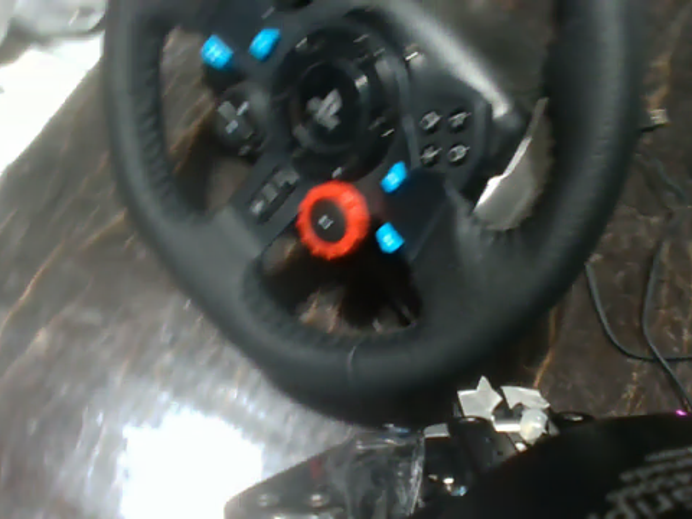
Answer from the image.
> Which is nearer in depth, the spot at [39, 343] or the spot at [450, 65]?
spot at [450, 65]
> The spot at [62, 378] is how far from the spot at [365, 284] in cm? Digits only.
20.1
> the depth at the spot at [77, 108] in cm? Digits only.
49.0
> I'm checking: the spot at [365, 284] further than 30 centimeters from the camera? Reply YES or NO.
YES.
> Say how far the spot at [114, 264] is from the spot at [39, 343]. Measure in cm. Digits only.
6.7
